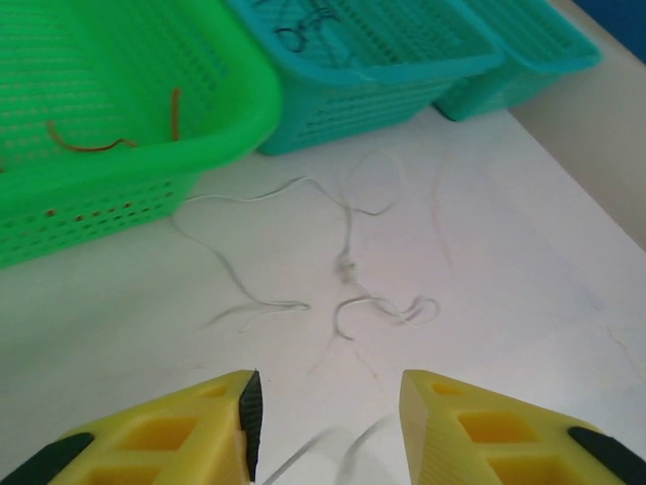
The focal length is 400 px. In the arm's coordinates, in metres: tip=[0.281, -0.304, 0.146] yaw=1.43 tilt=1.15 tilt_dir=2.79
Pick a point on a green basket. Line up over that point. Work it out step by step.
Green basket: at (91, 66)
Going straight down, the gripper lands at: (217, 468)
Offset right in the image ≈ -0.134 m
Offset up in the image ≈ 0.245 m
Image right, in the arm's axes = (cos(yaw), sin(yaw)) = (cos(1.43), sin(1.43)) = (0.140, 0.990)
Image up, in the arm's axes = (-sin(yaw), cos(yaw)) = (-0.990, 0.140)
Move = offset right × image right + offset up × image up = -0.134 × (0.140, 0.990) + 0.245 × (-0.990, 0.140) = (-0.261, -0.098) m
Goal = tip + move = (0.281, -0.304) + (-0.261, -0.098) = (0.020, -0.402) m
Distance to move = √((-0.261)² + (-0.098)²) = 0.279 m
Already lined up (within 0.02 m)? 0.279 ≥ 0.02, so no
